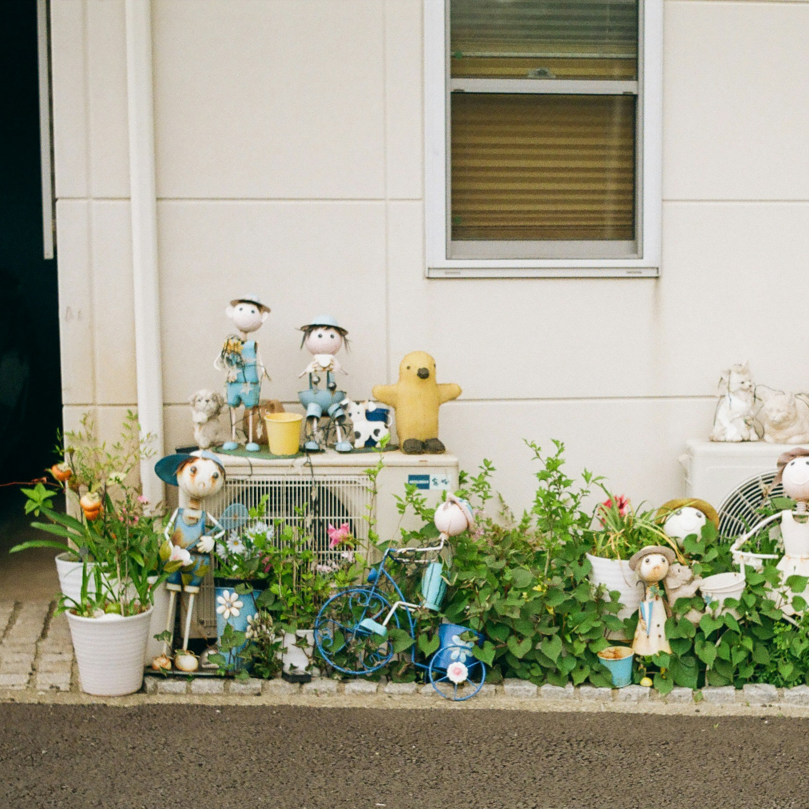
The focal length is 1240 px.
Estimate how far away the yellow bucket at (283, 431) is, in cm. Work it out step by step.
Opposite edges: (283, 412), (283, 455)
Actual size ~ 17.6 cm
Size in the image = 455 - 412 = 43 px
Distance from the camera = focal length * actual size / size in the image = 1240 * 17.6 / 43 = 507.5 cm
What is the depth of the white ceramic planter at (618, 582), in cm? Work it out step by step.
Opposite edges: (586, 554), (631, 614)
Actual size ~ 29.4 cm
Size in the image = sqrt((631 - 586)**2 + (614 - 554)**2) = 75 px
Distance from the camera = focal length * actual size / size in the image = 1240 * 29.4 / 75 = 486.1 cm
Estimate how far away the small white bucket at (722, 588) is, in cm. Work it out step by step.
Opposite edges: (699, 591), (745, 583)
Actual size ~ 17.9 cm
Size in the image = sqrt((745 - 699)**2 + (591 - 583)**2) = 47 px
Distance from the camera = focal length * actual size / size in the image = 1240 * 17.9 / 47 = 472.3 cm
